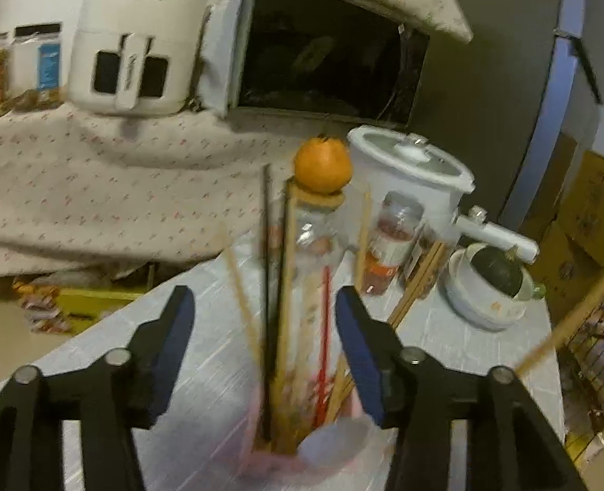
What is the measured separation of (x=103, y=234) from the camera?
504 millimetres

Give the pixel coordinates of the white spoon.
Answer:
(334, 442)

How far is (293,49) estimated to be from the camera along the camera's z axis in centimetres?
47.7

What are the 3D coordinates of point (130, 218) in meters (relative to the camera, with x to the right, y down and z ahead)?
(-0.313, -0.045, 0.533)

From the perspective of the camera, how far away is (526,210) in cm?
66.0

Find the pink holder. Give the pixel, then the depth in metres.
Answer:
(268, 460), 0.168 metres

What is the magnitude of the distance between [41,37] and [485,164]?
101.0 cm

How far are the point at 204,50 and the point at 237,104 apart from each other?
155 mm

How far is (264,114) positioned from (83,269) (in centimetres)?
45.3

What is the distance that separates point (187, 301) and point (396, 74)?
0.68 meters

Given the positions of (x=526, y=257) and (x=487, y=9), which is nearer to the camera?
(x=526, y=257)

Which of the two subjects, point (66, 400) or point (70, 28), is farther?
point (70, 28)

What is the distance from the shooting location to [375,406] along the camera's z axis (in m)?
0.08

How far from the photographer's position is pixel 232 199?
0.64m

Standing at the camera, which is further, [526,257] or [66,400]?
[526,257]

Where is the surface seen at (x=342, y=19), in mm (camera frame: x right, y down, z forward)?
(86, -402, 480)

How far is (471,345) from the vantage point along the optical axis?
16.88 inches

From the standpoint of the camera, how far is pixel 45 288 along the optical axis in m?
0.44

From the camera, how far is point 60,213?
1.476 feet
